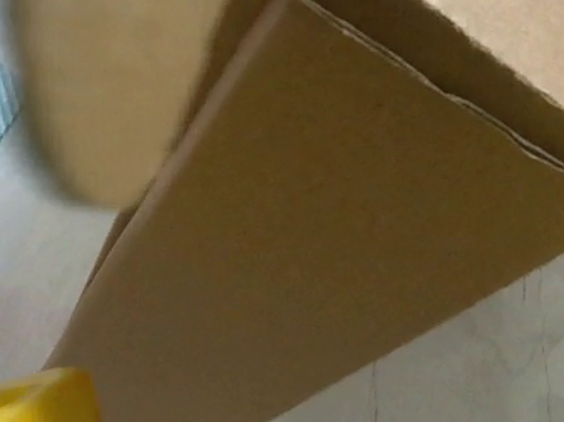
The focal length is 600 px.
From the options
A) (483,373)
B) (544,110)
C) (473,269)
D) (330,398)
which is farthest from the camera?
(330,398)

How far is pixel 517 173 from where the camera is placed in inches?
2.77

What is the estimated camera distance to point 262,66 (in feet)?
0.220

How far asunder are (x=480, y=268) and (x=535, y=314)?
0.085 meters

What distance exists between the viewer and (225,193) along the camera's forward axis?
86mm

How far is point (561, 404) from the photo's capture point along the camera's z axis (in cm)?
14.3

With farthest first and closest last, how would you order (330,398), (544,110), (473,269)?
(330,398), (473,269), (544,110)

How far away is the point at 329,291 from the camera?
10.0 centimetres

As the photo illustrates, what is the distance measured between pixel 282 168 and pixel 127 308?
0.175 ft

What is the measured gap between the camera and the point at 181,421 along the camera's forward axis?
158mm

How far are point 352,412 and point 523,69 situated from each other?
0.452 feet

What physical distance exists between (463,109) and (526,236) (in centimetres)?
2.4

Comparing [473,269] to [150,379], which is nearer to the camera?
[473,269]

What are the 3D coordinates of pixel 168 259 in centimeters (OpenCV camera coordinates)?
(-1.8, 0.8, 10.2)

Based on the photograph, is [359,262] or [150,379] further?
[150,379]

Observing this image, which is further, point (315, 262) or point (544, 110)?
point (315, 262)

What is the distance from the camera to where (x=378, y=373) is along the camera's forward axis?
0.181 meters

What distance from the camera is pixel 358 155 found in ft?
0.244

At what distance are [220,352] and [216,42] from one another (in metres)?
0.070

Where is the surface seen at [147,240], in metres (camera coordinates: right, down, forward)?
(-0.021, 0.005, 0.100)

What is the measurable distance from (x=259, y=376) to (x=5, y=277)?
0.304 meters

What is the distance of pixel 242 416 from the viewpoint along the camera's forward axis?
150mm

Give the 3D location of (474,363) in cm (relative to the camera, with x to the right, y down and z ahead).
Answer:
(5.3, 4.2, 16.3)
